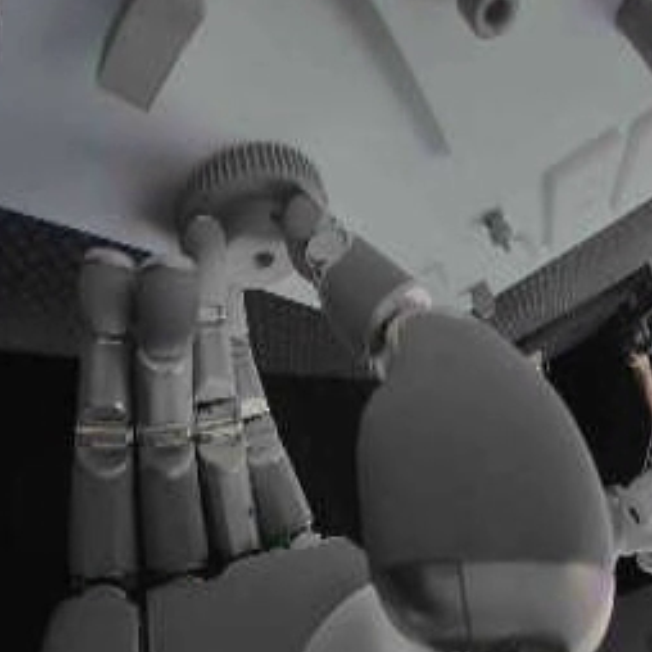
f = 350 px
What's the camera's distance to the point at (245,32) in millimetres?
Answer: 76
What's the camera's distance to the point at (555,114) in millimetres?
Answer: 126
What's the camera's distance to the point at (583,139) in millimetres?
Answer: 150
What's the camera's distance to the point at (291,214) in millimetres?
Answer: 113
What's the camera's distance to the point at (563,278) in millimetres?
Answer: 387
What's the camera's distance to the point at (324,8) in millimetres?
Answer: 77
